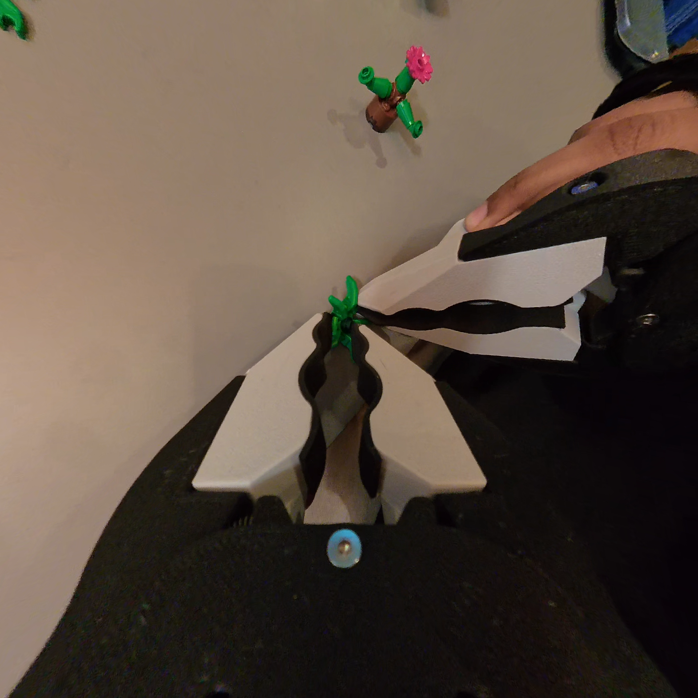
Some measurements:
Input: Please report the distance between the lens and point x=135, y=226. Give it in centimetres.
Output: Looks like 12 cm.
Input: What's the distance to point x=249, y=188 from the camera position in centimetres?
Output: Roughly 14 cm from the viewpoint.
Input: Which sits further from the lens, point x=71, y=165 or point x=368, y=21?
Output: I think point x=368, y=21.
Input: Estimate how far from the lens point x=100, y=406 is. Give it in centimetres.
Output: Around 11 cm.
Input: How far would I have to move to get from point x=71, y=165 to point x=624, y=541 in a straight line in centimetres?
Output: That's roughly 29 cm.
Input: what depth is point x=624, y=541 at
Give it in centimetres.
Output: Somewhere near 15 cm.
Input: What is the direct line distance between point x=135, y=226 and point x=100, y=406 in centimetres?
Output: About 7 cm apart.
